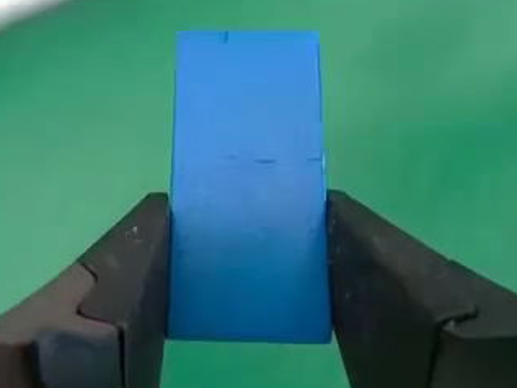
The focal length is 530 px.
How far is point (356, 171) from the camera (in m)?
0.212
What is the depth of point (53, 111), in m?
0.209
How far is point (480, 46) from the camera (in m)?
0.240
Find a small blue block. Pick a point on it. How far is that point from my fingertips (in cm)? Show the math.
Where the fingertips would meet: pixel (242, 226), depth: about 11.0 cm
Small blue block: pixel (248, 180), depth: about 9.6 cm
Ahead = object depth - fingertip depth = 9.6 - 11.0 = -1.4 cm
Right of the fingertips: about 0.0 cm
Down from the fingertips: about -1.1 cm
Distance = sqrt(ahead^2 + right^2 + down^2) = sqrt((-1.4)^2 + 0.0^2 + (-1.1)^2) = 1.8 cm
